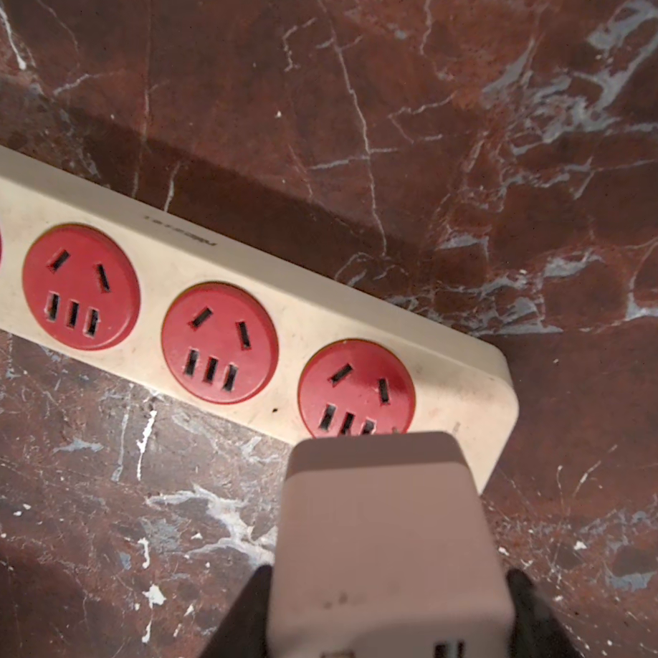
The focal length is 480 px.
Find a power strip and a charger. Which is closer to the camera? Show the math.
Power strip: at (464, 392), depth: about 14.7 cm
Charger: at (383, 519), depth: about 9.1 cm
Comparison: 9.1 < 14.7
Answer: charger
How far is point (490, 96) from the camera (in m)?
0.152
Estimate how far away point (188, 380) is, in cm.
15.2
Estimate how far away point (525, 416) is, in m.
0.179
